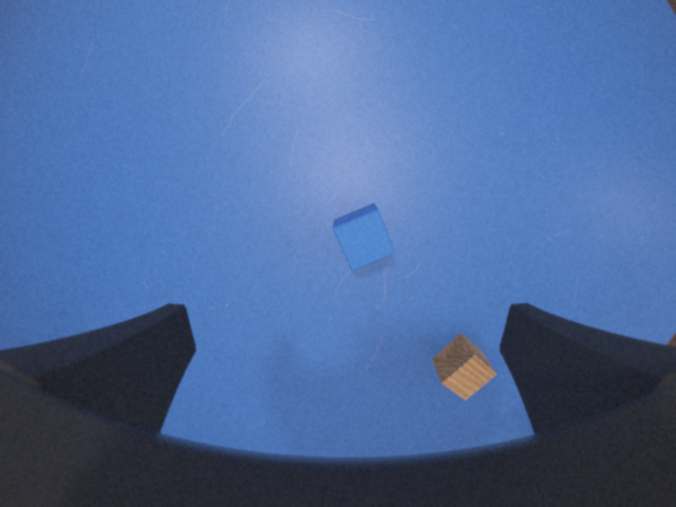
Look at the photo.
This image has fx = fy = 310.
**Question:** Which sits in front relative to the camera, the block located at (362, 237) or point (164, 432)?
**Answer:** block located at (362, 237)

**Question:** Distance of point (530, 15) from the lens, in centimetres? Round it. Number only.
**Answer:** 14

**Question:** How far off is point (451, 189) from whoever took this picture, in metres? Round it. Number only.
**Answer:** 0.19

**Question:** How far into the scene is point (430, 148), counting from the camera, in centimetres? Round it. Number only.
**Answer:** 18

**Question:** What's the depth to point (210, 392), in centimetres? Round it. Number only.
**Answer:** 24

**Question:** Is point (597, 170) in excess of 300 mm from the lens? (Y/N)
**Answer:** N.

